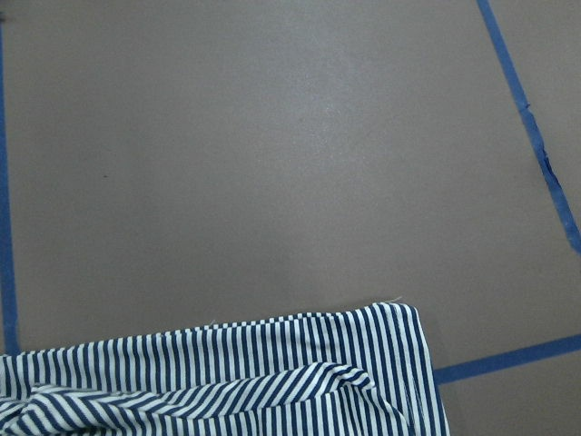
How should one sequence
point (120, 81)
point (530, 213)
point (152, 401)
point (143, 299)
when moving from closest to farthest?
point (152, 401), point (143, 299), point (530, 213), point (120, 81)

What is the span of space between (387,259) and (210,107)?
0.18 metres

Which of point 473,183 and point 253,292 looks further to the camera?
point 473,183

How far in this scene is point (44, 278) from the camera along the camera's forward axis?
288 millimetres

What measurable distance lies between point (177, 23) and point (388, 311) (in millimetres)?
281

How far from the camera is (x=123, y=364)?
272 mm

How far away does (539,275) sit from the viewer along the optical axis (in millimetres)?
295

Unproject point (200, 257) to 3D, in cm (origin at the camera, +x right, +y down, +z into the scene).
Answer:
(-6.4, 2.9, 29.4)

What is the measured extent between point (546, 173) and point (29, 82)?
0.41m

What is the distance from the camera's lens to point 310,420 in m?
0.26

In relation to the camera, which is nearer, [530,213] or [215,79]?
[530,213]

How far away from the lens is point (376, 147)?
12.58 inches

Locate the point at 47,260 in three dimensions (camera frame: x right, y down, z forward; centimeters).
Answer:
(-16.9, 3.0, 29.1)

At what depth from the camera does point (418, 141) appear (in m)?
0.32

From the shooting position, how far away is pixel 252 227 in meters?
0.30

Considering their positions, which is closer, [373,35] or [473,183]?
[473,183]

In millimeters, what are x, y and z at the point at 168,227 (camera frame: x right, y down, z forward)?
(-88, 8, 299)

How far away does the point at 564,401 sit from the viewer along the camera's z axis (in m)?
0.27

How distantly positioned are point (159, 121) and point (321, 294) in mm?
179

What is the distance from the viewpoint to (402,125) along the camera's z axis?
1.065 ft

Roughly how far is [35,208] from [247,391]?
0.649 ft

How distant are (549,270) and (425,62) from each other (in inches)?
7.26

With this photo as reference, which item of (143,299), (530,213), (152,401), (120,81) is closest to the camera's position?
(152,401)
